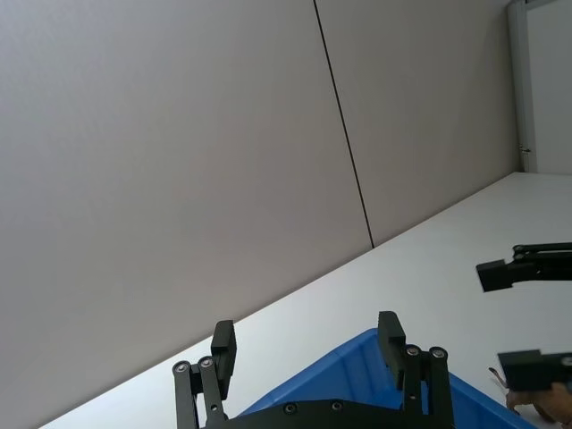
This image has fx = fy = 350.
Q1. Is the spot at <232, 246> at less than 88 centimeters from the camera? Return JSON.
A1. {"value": true}

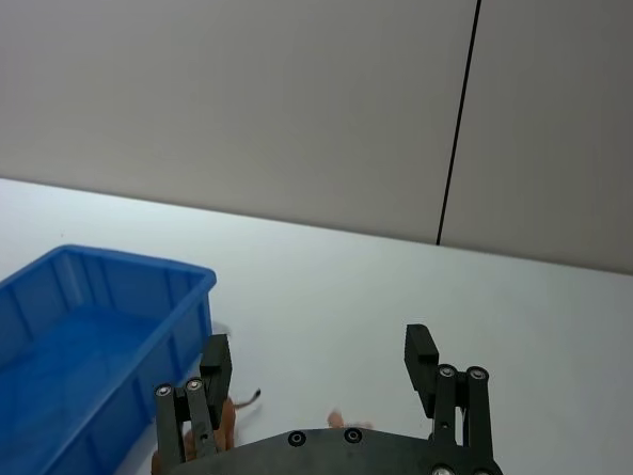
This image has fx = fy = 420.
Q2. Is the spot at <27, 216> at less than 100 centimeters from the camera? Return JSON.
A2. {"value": true}

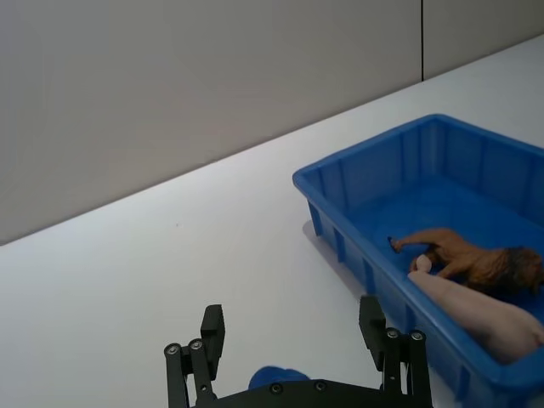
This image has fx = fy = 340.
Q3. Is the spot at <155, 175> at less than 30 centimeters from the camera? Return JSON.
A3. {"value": false}

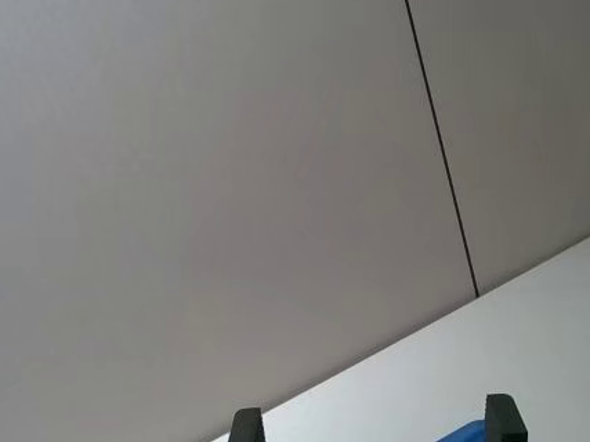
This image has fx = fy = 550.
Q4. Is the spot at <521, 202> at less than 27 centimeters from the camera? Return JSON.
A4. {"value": false}

